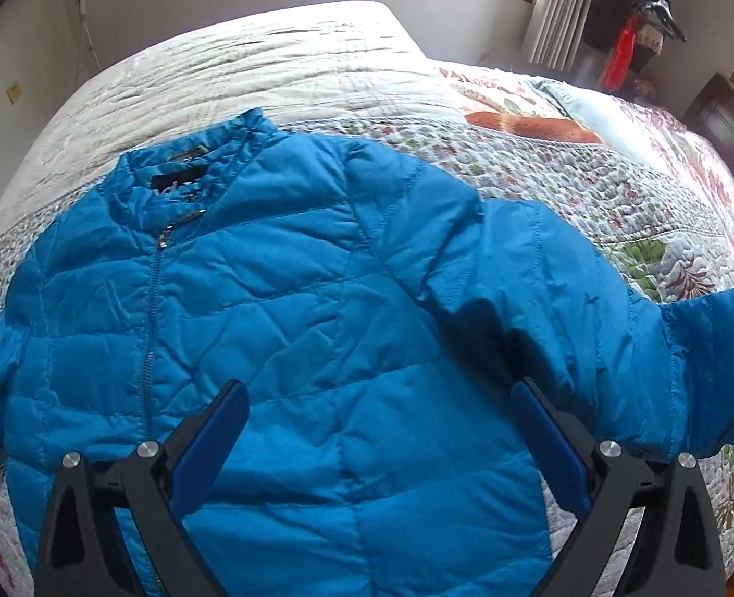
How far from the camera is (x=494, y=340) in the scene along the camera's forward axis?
16.2 cm

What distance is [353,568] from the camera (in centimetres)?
11.6

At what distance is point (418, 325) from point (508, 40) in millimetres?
1887

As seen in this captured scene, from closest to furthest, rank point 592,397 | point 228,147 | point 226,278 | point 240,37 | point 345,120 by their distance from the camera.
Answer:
point 592,397, point 226,278, point 228,147, point 345,120, point 240,37

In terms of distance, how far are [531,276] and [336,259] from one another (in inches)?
4.79

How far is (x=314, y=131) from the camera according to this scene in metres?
0.281

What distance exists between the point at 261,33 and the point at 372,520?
76.0 cm

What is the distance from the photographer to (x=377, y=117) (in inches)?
11.58

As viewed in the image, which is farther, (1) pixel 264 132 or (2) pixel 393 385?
(1) pixel 264 132

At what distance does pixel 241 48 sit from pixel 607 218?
642 millimetres

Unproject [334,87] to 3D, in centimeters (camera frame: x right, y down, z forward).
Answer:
(-4.3, -25.7, 33.1)

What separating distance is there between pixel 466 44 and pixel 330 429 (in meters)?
1.861

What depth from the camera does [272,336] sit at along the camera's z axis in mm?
183

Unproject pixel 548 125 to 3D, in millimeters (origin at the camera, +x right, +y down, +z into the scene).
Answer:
(258, -248, 356)

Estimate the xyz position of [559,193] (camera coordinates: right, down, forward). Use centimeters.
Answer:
(20.4, -11.2, 28.4)

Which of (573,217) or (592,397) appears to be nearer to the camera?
(592,397)

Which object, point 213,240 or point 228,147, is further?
point 228,147

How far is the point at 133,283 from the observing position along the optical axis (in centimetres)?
19.9

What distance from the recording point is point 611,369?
15.8 centimetres

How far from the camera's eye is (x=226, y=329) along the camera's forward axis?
0.184 meters

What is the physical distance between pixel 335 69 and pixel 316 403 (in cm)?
41.5

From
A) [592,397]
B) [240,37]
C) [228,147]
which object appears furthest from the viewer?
[240,37]

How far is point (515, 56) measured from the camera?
1235mm
